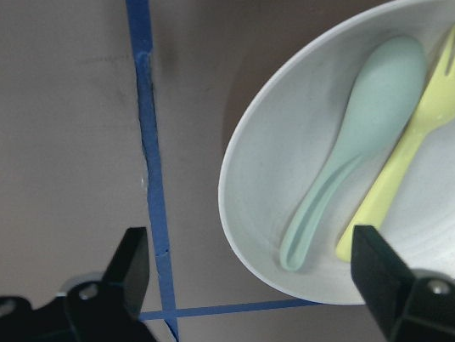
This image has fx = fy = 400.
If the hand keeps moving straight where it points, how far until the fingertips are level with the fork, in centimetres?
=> 4.8 centimetres
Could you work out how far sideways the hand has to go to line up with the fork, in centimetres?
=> right 9.6 centimetres
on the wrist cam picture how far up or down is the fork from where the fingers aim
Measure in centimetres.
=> up 5.1 centimetres
